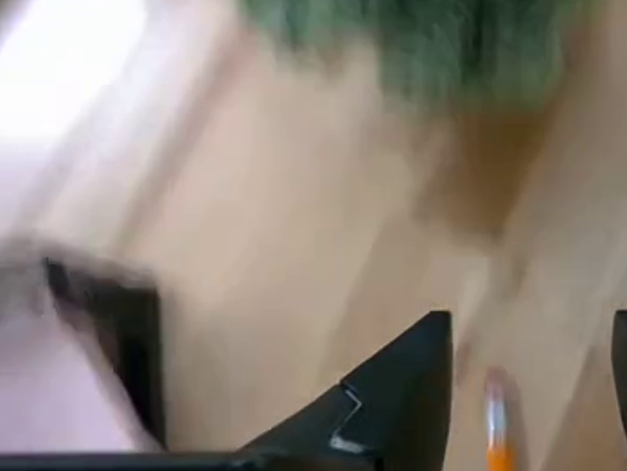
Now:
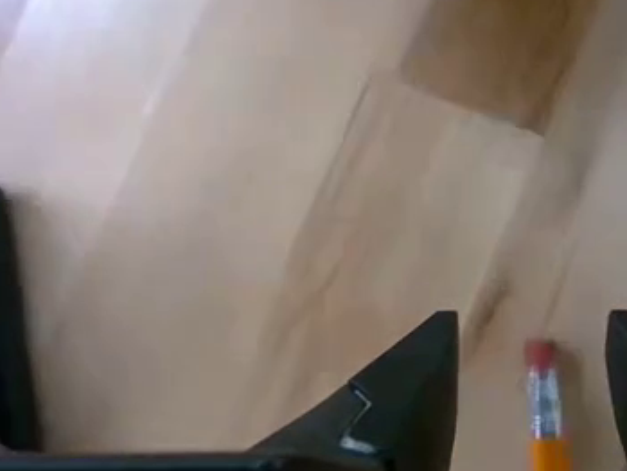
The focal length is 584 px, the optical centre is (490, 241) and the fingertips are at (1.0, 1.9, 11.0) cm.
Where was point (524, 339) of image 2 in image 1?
[487, 367]
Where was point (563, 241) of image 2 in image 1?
[508, 318]
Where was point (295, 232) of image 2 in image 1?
[337, 317]
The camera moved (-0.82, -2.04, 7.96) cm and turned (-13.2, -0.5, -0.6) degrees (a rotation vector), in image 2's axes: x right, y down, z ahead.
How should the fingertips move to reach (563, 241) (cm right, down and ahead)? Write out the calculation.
In image 1: (508, 318)
Lens distortion: small
Without the rotation = (508, 318) rotated by (13.2, 0.5, 0.6) degrees = (513, 183)
Parallax in y = 183 − 241 = -58 px
Pixels from centre = 183 − 241 = -58 px
Depth = (focal length × move down − pixels from centre × move ahead) ÷ parallax = (584 × (-2.04) − (-58) × 7.96) ÷ (-58) = (-1191.36 − (-461.68)) ÷ (-58) = -729.68 ÷ (-58) = 12.6 cm
Right of the camera = (x − centre x) × depth ÷ focal length = (563 − 490) × 12.6 ÷ 584 = 1.6 cm
Down from the camera = (y − centre y) × depth ÷ focal length = (241 − 241) × 12.6 ÷ 584 = 0.0 cm
From the fingertips = (right, down, depth) − fingertips = (1.6, 0.0, 12.6) − (1.0, 1.9, 11.0) = (0.6, -1.9, 1.6) cm
Between the fingers? no
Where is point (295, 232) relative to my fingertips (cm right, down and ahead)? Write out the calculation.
In image 1: (337, 317)
Lens distortion: small
Without the rotation = (337, 317) rotated by (13.2, 0.5, 0.6) degrees = (343, 180)
Parallax in y = 180 − 232 = -52 px
Pixels from centre = 180 − 241 = -61 px
Depth = (focal length × move down − pixels from centre × move ahead) ÷ parallax = (584 × (-2.04) − (-61) × 7.96) ÷ (-52) = (-1191.36 − (-485.56)) ÷ (-52) = -705.8 ÷ (-52) = 13.6 cm
Right of the camera = (x − centre x) × depth ÷ focal length = (295 − 490) × 13.6 ÷ 584 = -4.5 cm
Down from the camera = (y − centre y) × depth ÷ focal length = (232 − 241) × 13.6 ÷ 584 = -0.2 cm
From the fingertips = (right, down, depth) − fingertips = (-4.5, -0.2, 13.6) − (1.0, 1.9, 11.0) = (-5.5, -2.1, 2.6) cm
Between the fingers? no
